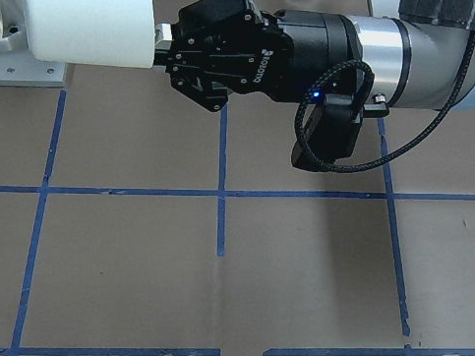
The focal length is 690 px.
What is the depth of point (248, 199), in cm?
96.2
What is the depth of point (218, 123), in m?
1.028
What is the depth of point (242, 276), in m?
0.903
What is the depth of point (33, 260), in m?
0.905
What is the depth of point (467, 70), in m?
0.589
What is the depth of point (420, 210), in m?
0.974
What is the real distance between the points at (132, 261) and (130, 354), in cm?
13.3
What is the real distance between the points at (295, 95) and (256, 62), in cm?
4.4
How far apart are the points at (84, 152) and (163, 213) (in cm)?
15.8
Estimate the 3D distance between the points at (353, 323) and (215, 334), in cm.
17.7
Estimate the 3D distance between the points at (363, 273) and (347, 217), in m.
0.089
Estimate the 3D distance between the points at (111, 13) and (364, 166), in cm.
60.1
